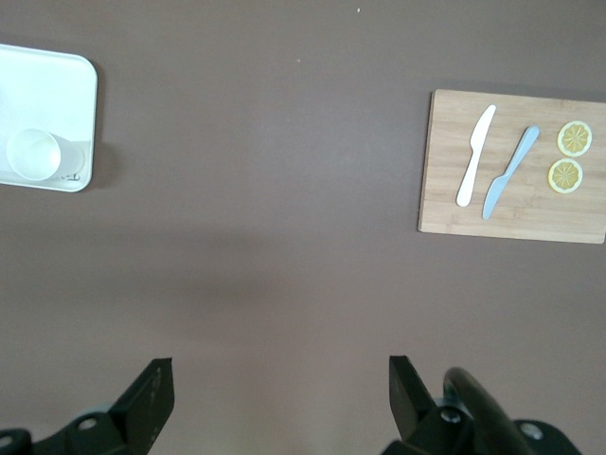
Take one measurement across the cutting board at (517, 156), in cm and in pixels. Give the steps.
Real size ≈ 24.1 cm
Opposite edges: (511, 237), (522, 96)
Size in the image = sqrt((522 - 511)^2 + (237 - 96)^2) = 141 px
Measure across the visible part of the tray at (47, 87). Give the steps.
Real size ≈ 22.0 cm
Opposite edges: (42, 187), (49, 51)
Size in the image = sqrt((49 - 42)^2 + (187 - 51)^2) = 136 px
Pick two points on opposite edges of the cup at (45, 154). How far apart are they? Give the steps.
Real size ≈ 7.5 cm
Opposite edges: (45, 131), (45, 179)
Size in the image = 179 - 131 = 48 px
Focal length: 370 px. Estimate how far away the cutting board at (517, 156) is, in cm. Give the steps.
Depth = focal length * real size / size in the image = 370 * 24.1 / 141 = 63.2 cm
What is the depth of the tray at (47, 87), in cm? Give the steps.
Depth = focal length * real size / size in the image = 370 * 22.0 / 136 = 59.9 cm
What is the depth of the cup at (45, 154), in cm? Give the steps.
Depth = focal length * real size / size in the image = 370 * 7.5 / 48 = 57.8 cm
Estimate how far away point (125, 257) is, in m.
0.635
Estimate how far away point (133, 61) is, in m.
0.597
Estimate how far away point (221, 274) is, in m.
0.643
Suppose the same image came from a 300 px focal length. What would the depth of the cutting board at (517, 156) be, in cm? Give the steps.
Depth = focal length * real size / size in the image = 300 * 24.1 / 141 = 51.3 cm
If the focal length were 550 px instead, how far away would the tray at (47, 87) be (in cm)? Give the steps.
Depth = focal length * real size / size in the image = 550 * 22.0 / 136 = 89.0 cm
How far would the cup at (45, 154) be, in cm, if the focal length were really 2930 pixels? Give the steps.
Depth = focal length * real size / size in the image = 2930 * 7.5 / 48 = 457.8 cm
